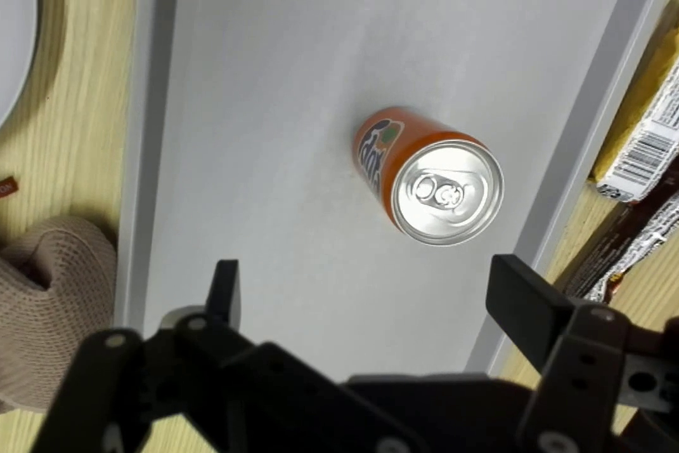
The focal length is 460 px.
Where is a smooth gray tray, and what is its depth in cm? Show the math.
Position in the image: (274, 158)
Edges: (123, 189), (579, 189)
Span in pixels = 579 - 123 = 456 px
Actual span ≈ 30.8 cm
Depth = focal length * actual span / span in pixels = 460 * 30.8 / 456 = 31.1 cm
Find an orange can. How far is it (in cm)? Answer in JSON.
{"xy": [428, 176], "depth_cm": 22.0}
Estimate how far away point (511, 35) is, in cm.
29.2
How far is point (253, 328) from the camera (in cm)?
36.9
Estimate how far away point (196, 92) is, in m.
0.302
